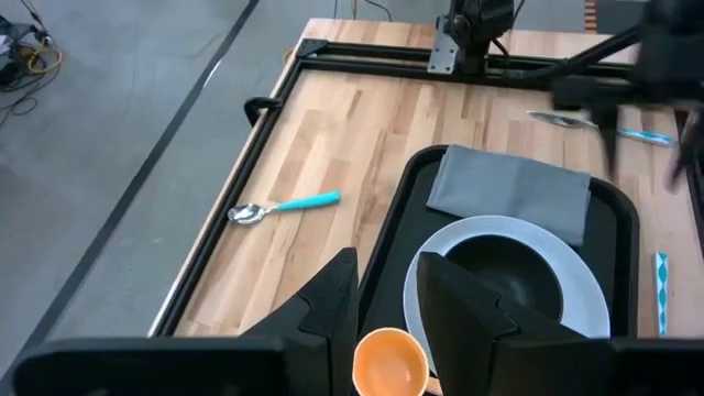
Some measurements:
### vertical distance from gripper axis to the cup near column 389, row 367 (gripper frame)? Reply in plain English.
In the gripper's frame, the cup near column 389, row 367's up/down displacement from the approach line is 0.270 metres down.

### Would the gripper have to move left or right to meet the cup near column 389, row 367? Reply in plain English.
With respect to the fingers, the cup near column 389, row 367 is located on the right.

### Along the line the hand is pointing, how far ahead of the fingertips does the cup near column 389, row 367 lie? Reply in plain English.
Only counting the approach direction, the cup near column 389, row 367 is forward of the fingertip plane by 0.229 metres.

